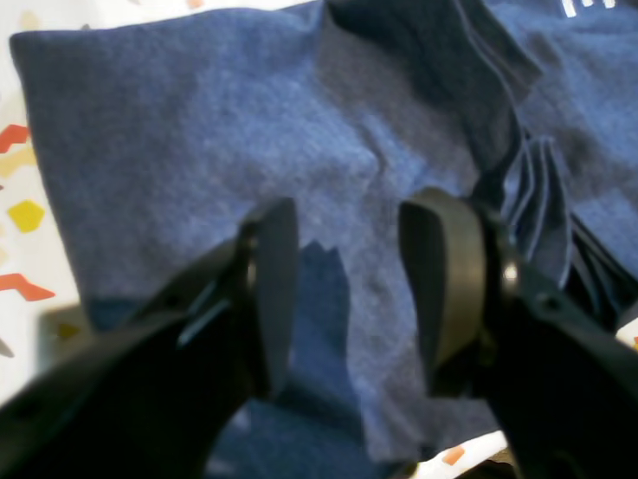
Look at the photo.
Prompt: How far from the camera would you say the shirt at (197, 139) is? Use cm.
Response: 17.7 cm

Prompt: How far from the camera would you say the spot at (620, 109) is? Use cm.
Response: 20.4 cm

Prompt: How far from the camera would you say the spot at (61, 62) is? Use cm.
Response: 17.8 cm

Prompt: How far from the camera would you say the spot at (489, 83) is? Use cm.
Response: 17.9 cm

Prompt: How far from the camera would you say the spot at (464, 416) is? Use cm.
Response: 17.0 cm

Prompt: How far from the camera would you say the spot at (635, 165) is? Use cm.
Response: 18.8 cm

